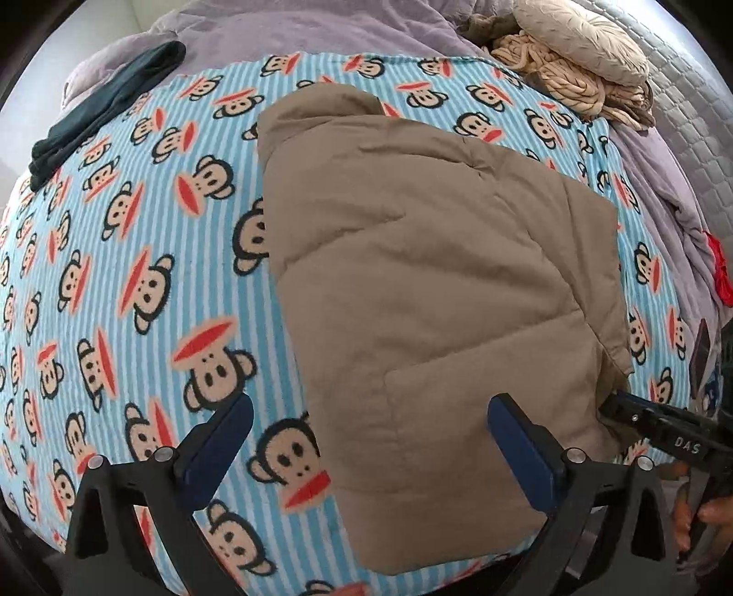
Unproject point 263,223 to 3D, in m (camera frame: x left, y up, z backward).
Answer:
(0.101, 0.086, -0.250)

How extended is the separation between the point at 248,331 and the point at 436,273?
16.5 centimetres

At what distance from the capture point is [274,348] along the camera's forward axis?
0.22 metres

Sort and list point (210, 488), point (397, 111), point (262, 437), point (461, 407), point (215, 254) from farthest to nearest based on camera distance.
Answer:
point (397, 111) → point (215, 254) → point (262, 437) → point (461, 407) → point (210, 488)

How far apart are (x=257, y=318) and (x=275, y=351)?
0.107ft

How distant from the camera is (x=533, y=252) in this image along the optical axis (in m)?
0.14

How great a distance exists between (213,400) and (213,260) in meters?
0.13

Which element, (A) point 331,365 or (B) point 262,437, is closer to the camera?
(A) point 331,365

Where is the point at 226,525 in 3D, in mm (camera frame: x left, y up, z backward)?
(122, -183, -169)

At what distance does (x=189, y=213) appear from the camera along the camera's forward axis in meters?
0.24

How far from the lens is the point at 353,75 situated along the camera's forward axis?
330mm

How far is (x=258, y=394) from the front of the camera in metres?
0.21

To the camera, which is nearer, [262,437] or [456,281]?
[456,281]

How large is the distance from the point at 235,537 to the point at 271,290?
0.23 meters

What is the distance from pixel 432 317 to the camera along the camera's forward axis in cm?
13.0

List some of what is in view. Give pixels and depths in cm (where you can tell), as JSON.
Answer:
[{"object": "monkey-print blanket", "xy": [137, 274], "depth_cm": 21.9}, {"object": "tan puffer jacket", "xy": [435, 293], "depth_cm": 13.3}, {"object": "lavender bedding", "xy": [320, 27]}, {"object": "tan knotted throw", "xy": [563, 82]}]

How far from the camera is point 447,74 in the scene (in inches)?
14.25

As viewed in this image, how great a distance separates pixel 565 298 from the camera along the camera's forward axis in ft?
0.45
